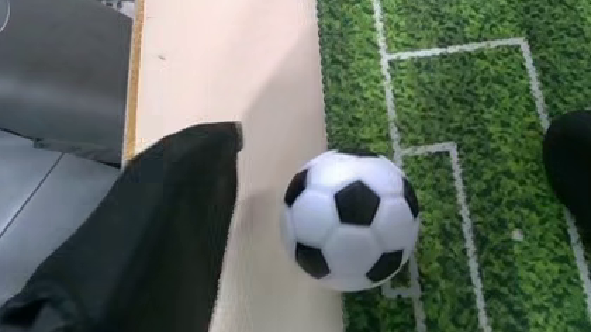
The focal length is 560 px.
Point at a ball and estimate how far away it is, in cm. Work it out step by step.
Pixel: (352, 208)
Endpoints: (281, 215), (419, 229)
Span in the image = √((419 - 281)² + (229 - 215)²) = 139 px
True span ≈ 2.2 cm
Depth = focal length × true span / span in the image = 560 × 2.2 / 139 = 8.9 cm
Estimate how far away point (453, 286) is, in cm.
9.9
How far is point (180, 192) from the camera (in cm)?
7.2
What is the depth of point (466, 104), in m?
0.115
